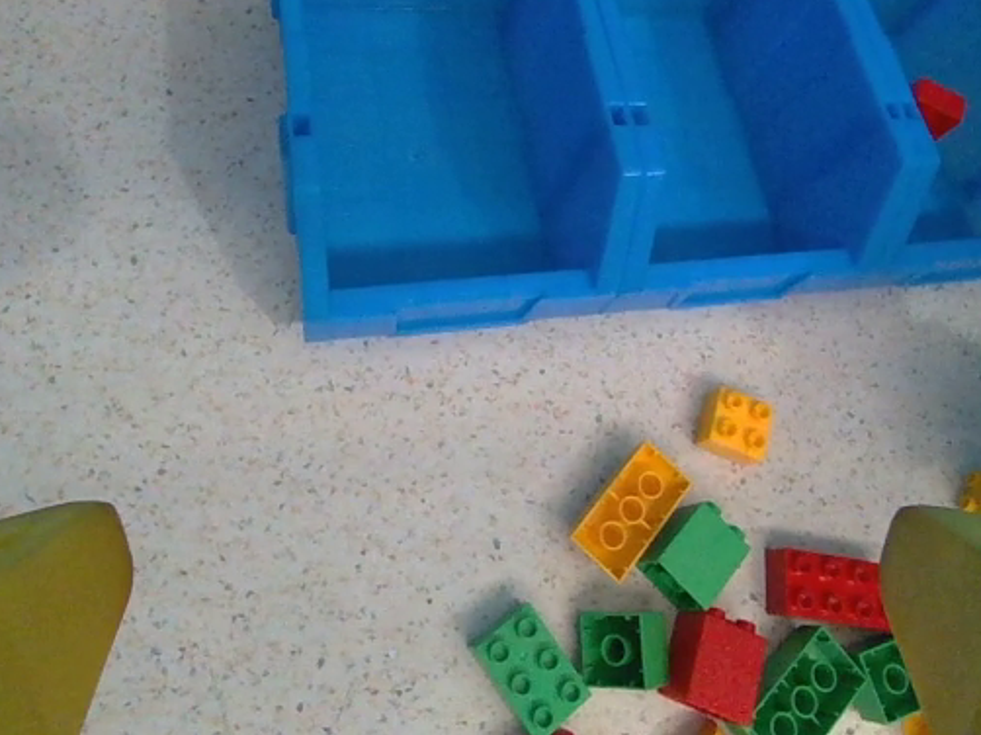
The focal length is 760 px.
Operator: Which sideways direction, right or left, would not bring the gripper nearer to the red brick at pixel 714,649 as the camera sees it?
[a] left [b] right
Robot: a
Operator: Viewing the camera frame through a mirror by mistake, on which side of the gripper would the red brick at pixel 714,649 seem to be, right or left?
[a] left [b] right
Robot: a
